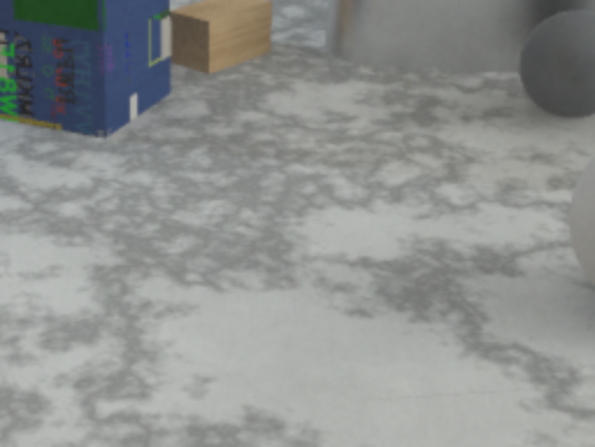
(1) Which sits further from the lens, pixel (245,275) or pixel (449,52)?
Solution: pixel (449,52)
(2) Which sits further from the lens, pixel (531,250) or pixel (138,84)?
Solution: pixel (138,84)
(3) how far is pixel (449,52) from pixel (531,250) in real life
Report lengths in cm.
Solution: about 17.8 cm
